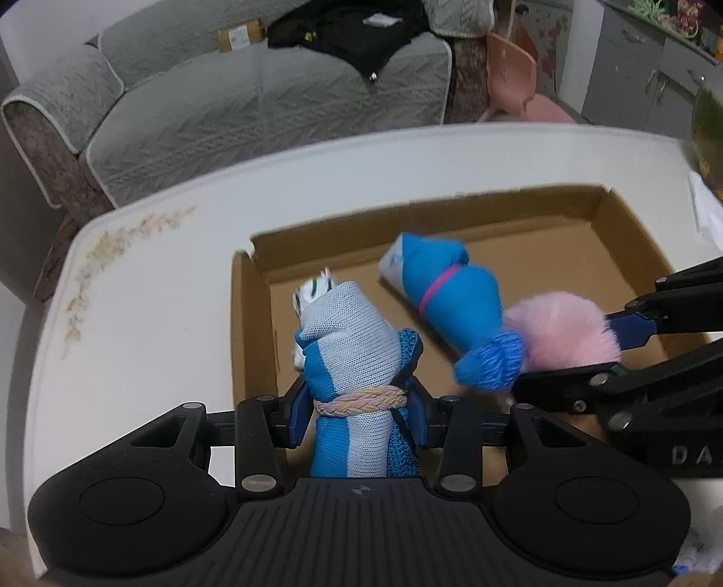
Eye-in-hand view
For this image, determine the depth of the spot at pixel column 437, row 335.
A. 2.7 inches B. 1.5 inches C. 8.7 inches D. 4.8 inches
C
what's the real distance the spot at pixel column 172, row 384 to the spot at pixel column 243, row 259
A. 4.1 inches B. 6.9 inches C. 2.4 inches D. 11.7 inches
A
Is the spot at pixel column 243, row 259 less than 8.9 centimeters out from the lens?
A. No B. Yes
A
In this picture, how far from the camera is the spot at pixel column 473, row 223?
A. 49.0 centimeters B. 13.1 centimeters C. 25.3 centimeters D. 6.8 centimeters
C
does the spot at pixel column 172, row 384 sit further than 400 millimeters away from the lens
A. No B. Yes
A
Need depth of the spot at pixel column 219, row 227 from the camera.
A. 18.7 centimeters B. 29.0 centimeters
B
